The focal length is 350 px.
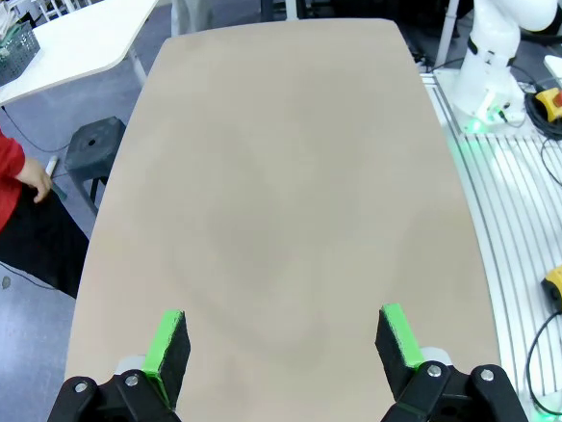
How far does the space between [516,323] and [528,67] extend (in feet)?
8.12

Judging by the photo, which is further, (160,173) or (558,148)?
(558,148)

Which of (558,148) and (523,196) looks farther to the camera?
(558,148)

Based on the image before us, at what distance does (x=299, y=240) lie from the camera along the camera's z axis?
47.9 cm

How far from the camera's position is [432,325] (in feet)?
1.31

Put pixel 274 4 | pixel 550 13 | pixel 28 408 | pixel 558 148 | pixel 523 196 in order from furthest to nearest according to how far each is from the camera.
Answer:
pixel 274 4
pixel 28 408
pixel 558 148
pixel 523 196
pixel 550 13

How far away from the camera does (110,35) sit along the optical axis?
0.92 meters

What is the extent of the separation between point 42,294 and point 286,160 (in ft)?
5.18

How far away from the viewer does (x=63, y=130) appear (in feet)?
6.71

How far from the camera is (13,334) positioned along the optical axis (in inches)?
52.31

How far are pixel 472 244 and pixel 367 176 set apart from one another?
19.1 centimetres

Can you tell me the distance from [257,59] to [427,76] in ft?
1.53

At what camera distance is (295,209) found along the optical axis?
0.51 meters

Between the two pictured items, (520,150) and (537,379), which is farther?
(520,150)

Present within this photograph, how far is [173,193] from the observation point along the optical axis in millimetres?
545

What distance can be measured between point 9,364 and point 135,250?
154.4 centimetres

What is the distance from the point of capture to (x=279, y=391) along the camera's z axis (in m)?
0.38

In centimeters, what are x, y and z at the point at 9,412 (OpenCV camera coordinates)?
(-134.1, 97.5, 111.1)

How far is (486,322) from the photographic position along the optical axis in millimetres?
390

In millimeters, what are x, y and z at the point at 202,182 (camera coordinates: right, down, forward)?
(-126, -46, 550)

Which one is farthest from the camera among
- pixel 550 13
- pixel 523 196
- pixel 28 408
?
pixel 28 408

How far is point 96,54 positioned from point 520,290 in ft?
3.98

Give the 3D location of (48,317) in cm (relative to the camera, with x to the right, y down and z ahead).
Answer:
(-112.9, 50.7, 137.4)
